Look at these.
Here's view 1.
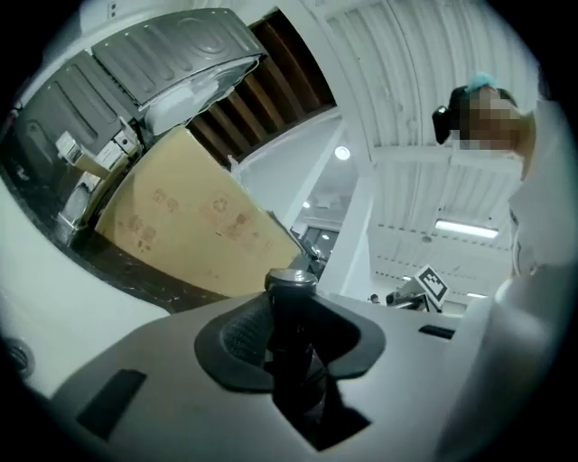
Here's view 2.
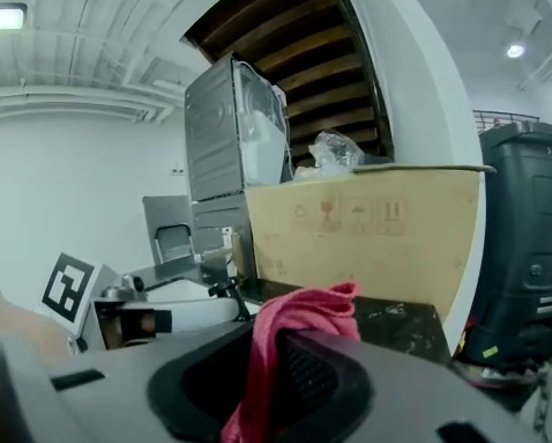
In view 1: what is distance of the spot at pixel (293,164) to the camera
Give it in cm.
110.8 cm.
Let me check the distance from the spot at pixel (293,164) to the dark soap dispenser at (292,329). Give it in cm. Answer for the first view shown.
118.5 cm.
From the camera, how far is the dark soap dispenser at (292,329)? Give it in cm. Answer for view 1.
9.4 cm.
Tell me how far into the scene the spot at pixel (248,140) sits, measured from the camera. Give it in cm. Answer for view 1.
163.5 cm.
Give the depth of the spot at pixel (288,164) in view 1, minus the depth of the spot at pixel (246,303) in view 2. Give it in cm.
78.6 cm.
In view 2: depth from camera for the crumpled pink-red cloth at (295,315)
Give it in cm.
9.2 cm.
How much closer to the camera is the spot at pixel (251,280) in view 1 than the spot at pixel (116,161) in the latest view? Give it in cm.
124.3 cm.
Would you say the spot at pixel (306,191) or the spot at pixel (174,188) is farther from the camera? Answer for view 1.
The spot at pixel (306,191).
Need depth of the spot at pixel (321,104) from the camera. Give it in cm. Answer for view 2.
159.1 cm.
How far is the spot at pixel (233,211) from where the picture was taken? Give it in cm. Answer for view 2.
88.9 cm.
